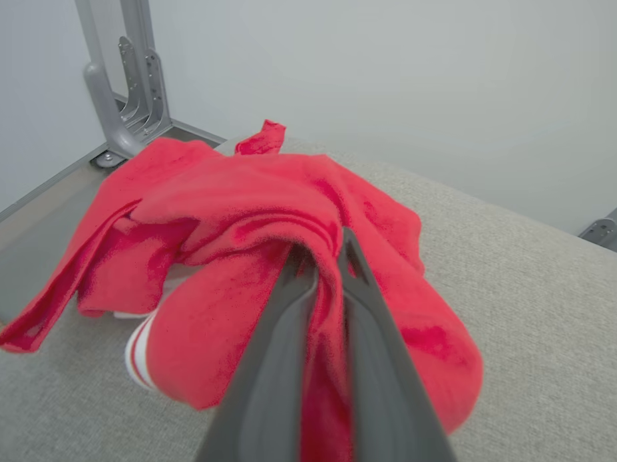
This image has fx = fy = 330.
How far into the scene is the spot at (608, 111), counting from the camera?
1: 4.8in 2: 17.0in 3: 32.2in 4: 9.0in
2
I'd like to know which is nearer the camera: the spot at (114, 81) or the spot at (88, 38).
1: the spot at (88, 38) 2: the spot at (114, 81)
1
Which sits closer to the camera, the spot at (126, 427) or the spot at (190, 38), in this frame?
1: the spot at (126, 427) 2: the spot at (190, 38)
1
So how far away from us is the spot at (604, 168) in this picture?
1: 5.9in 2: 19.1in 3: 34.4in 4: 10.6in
2
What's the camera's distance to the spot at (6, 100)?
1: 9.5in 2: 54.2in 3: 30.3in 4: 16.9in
4
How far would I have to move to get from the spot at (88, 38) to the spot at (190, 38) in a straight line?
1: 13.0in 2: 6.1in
2
